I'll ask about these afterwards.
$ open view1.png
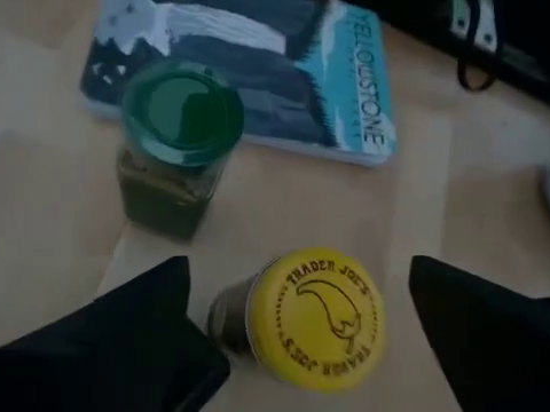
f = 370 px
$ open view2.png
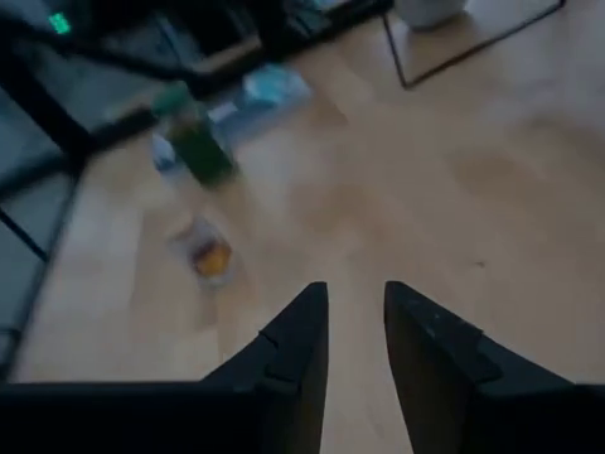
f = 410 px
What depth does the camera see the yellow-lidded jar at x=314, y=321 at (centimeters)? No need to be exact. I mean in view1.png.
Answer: I'd say 12 cm.
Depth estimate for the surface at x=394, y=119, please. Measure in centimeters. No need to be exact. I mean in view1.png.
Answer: That's 31 cm.
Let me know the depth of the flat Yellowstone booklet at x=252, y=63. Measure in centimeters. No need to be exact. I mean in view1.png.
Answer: That's 27 cm.
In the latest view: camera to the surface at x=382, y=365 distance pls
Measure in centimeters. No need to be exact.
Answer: Around 24 cm.
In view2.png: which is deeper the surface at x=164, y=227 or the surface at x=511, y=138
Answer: The surface at x=164, y=227 is the farther one.
